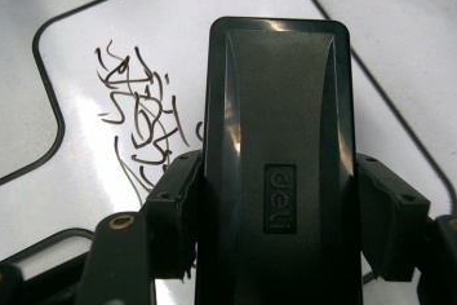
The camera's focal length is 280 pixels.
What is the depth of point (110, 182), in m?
0.139
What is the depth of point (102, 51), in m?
0.160
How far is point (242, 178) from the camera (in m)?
0.076
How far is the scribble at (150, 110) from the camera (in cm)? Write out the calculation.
True size ≈ 3.4 cm
Endpoints: (116, 125), (176, 99)
Size in the image = √((176 - 116)² + (125 - 99)²) = 65 px
Depth = focal length × true size / size in the image = 280 × 3.4 / 65 = 14.6 cm
